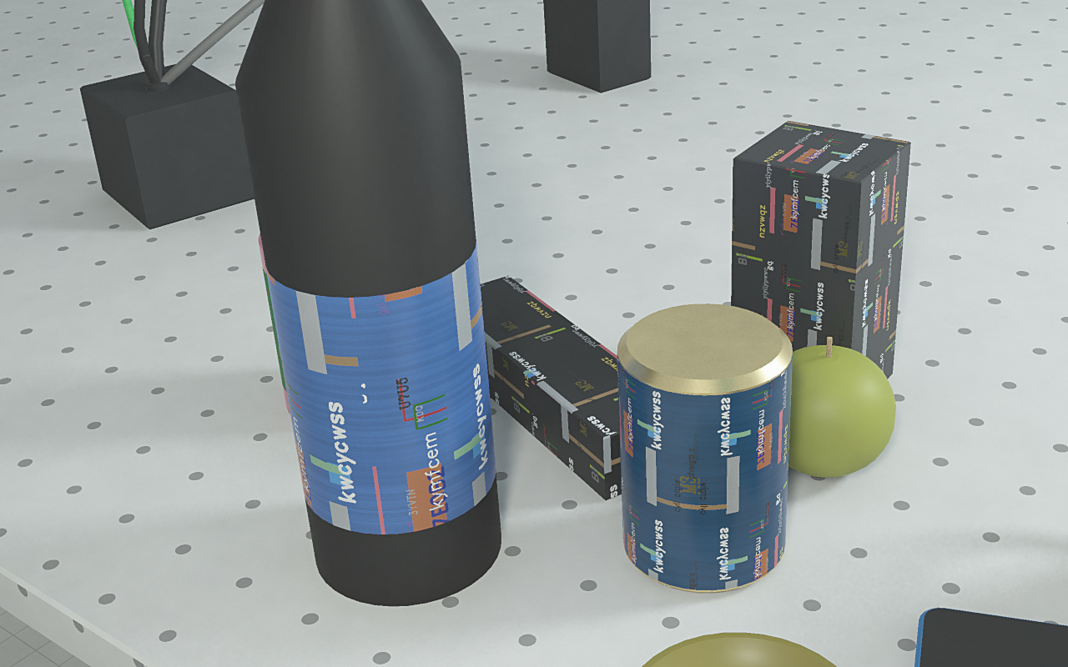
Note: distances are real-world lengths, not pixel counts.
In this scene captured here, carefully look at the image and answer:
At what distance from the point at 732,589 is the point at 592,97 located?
2.193 feet

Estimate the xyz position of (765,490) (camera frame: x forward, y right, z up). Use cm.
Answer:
(58.5, 9.9, -6.7)

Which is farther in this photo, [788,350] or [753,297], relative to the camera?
[753,297]

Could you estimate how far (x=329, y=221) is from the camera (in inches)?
20.54

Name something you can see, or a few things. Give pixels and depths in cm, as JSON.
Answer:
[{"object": "box", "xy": [822, 236], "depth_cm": 67.7}]

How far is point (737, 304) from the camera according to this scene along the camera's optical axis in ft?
2.382

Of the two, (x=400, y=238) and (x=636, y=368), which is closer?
(x=400, y=238)

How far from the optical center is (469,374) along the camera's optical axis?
0.579m

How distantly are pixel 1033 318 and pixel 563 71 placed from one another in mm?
552

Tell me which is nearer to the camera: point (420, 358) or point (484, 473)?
point (420, 358)

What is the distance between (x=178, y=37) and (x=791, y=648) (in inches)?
42.91

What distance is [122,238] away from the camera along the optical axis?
984 mm

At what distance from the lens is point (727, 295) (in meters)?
0.853

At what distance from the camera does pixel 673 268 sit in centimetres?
89.0

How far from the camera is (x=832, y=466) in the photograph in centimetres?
65.3

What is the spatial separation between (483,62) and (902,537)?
30.72 inches

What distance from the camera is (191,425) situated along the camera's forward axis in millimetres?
755

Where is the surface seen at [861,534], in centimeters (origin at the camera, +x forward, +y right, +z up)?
(63.7, 15.2, -9.3)
